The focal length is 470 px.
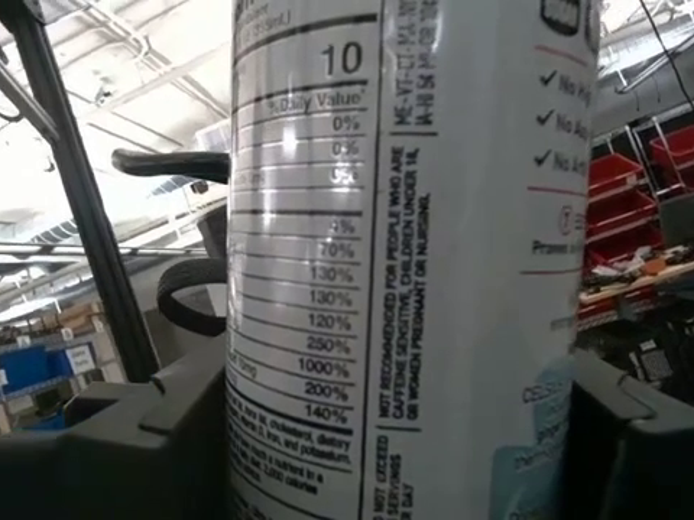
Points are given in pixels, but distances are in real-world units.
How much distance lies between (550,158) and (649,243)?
4.678 m

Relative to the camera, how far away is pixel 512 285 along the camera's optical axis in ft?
0.204

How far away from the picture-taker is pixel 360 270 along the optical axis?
6.1 cm

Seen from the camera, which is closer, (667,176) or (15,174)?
(15,174)

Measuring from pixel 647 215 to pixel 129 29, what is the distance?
4.175 metres

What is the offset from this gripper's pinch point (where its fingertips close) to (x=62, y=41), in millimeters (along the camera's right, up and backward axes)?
(-1862, 1455, -2789)

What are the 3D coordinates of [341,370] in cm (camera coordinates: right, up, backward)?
(-0.1, -1.5, -6.2)

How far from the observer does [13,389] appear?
116.78 inches

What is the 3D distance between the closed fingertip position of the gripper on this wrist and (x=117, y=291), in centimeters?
59.4

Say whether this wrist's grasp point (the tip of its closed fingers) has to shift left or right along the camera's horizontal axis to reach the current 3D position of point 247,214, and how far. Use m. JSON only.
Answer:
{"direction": "left", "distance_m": 0.017}

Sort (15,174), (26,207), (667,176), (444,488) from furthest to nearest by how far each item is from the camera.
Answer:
1. (667,176)
2. (26,207)
3. (15,174)
4. (444,488)

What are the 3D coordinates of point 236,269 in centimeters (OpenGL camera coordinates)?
(-1.8, -0.1, -7.3)

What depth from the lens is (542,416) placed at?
0.217ft

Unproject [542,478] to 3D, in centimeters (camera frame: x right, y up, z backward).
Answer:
(2.7, -3.1, -6.7)

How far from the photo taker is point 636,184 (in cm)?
409.4

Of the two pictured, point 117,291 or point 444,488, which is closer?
point 444,488

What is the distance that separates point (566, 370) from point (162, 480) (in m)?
0.058

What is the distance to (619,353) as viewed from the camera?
8.761 feet

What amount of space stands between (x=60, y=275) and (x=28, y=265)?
291mm

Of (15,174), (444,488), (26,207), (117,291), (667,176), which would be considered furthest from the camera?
(667,176)

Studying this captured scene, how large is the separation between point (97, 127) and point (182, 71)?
858 millimetres

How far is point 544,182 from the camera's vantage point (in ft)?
0.208

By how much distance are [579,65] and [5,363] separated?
12.428 feet

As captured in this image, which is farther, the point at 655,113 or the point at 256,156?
the point at 655,113

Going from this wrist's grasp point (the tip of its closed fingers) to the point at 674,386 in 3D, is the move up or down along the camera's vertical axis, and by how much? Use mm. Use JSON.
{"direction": "down", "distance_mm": 639}

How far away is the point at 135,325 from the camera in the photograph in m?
0.614

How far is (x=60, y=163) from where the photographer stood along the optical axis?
61.0cm
